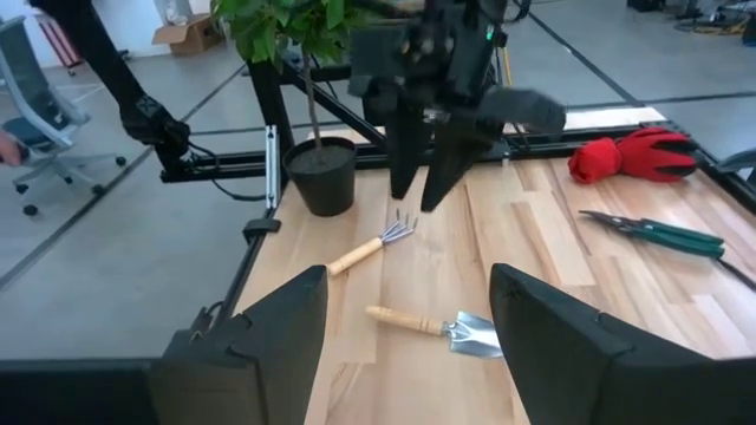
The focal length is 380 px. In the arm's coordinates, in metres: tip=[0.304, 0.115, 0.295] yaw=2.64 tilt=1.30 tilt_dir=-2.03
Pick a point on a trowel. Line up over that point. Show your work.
Trowel: pixel (443, 328)
Spot straight below the gripper: below the picture
Gap right in the picture ~ 0.032 m
Gap up in the picture ~ 0.201 m
Picture right, in the arm's axes = (cos(yaw), sin(yaw)) = (cos(2.64), sin(2.64)) = (-0.877, 0.481)
Picture up, in the arm's axes = (-sin(yaw), cos(yaw)) = (-0.481, -0.877)
Move = gap right * picture right + gap up * picture up = 0.032 * (-0.877, 0.481) + 0.201 * (-0.481, -0.877) = (-0.125, -0.161) m
Target = tip + move = (0.304, 0.115) + (-0.125, -0.161) = (0.179, -0.046) m
Length of the move = sqrt((-0.125)**2 + (-0.161)**2) = 0.204 m
Already lined up (within 0.02 m)? 0.204 >= 0.02, so no
